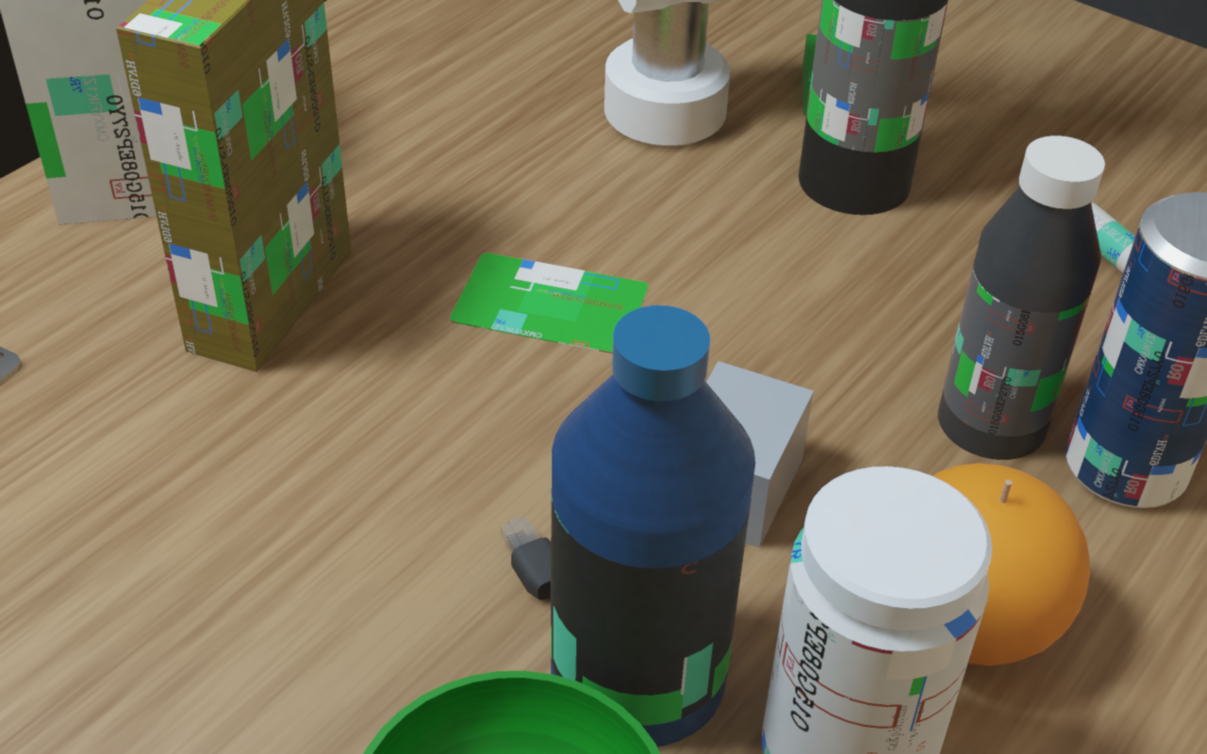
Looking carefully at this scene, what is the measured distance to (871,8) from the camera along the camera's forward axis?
734 millimetres

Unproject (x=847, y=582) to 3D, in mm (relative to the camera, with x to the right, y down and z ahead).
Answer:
(74, 63, 477)

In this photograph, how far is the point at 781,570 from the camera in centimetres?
64.1

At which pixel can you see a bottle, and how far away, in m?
(651, 529), 0.494 m

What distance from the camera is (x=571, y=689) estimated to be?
1.792ft

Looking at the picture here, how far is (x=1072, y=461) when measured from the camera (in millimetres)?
678

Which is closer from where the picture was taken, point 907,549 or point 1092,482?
point 907,549

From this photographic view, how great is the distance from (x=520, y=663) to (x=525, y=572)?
0.121 feet

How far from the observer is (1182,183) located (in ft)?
2.77

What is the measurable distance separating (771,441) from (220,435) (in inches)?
9.55

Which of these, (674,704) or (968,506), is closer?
(968,506)

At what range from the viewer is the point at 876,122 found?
77.5 centimetres

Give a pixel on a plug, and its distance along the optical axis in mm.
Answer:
(529, 556), 625 mm

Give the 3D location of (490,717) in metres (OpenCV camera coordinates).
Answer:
(-0.040, 0.121, 0.556)

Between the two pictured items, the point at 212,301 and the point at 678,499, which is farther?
the point at 212,301

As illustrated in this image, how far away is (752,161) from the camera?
84.7 cm

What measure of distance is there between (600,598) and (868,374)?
0.25 m

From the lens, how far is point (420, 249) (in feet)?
2.58

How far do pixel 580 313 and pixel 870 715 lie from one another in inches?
11.76
